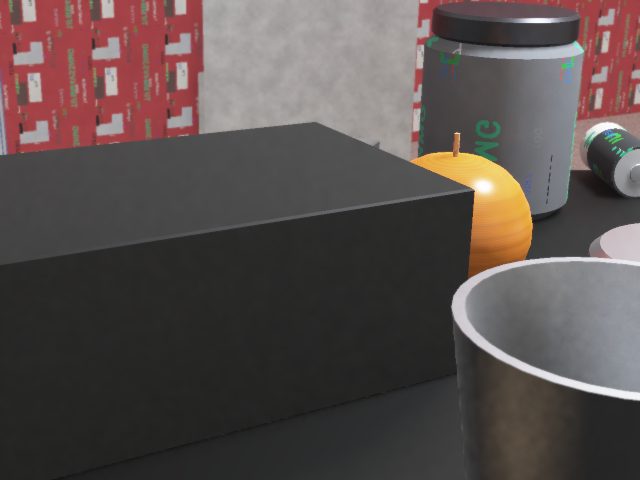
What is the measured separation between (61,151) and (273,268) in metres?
0.12

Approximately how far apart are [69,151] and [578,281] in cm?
21.3

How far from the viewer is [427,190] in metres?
0.35

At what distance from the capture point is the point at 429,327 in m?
0.36

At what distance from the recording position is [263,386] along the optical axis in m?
0.33

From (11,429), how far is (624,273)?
18.0 centimetres

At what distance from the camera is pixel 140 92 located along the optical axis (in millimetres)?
3547

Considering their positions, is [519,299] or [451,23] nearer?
[519,299]

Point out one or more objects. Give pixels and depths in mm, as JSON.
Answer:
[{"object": "jar", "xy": [505, 91], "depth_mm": 519}]

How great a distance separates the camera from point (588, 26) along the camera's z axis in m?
4.57

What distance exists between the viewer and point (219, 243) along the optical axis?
308 millimetres

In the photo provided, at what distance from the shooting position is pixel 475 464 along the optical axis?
23.0 centimetres

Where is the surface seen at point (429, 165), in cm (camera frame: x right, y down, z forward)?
(4.6, -3.2, 42.1)

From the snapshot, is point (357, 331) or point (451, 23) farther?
point (451, 23)

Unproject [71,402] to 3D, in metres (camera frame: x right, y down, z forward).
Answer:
(-0.075, 0.049, 0.299)

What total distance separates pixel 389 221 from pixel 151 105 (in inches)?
131.53

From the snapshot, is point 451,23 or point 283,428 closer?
point 283,428

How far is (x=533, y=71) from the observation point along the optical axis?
51.6cm
